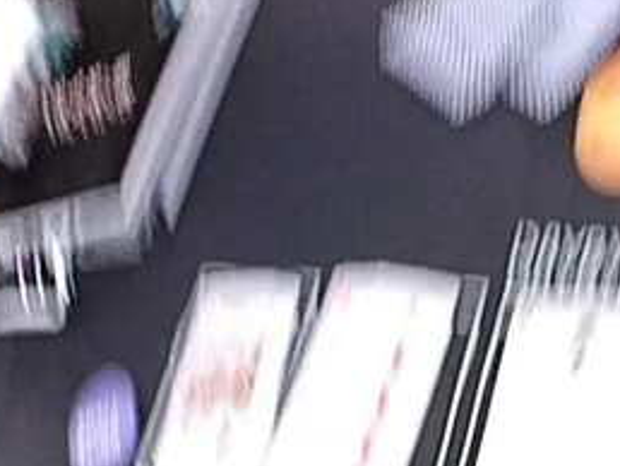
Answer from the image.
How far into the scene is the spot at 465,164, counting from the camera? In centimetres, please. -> About 33.9 cm
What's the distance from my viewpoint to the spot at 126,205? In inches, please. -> About 16.2 in
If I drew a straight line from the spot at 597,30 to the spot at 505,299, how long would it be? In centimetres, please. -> About 12.0 cm
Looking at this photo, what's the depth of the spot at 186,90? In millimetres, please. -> About 444 mm
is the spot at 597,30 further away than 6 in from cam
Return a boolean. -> True
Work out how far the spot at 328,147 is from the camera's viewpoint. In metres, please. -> About 0.393 m
